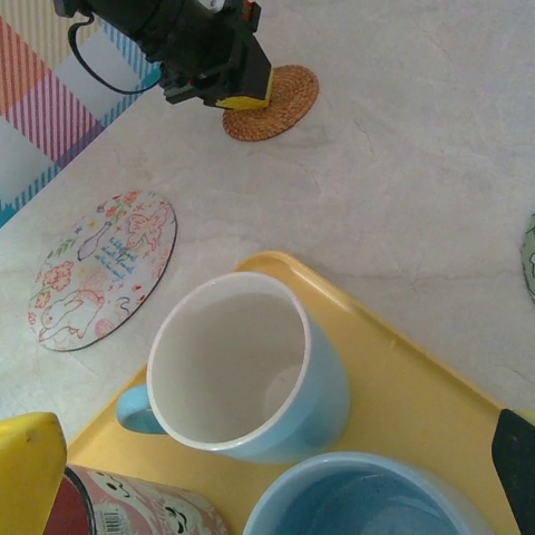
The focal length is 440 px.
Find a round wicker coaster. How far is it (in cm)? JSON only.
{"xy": [275, 103], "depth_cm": 44.5}
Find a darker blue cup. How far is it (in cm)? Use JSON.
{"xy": [367, 502], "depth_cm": 22.9}
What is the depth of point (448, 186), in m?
0.318
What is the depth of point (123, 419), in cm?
22.0
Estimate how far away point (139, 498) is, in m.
0.200
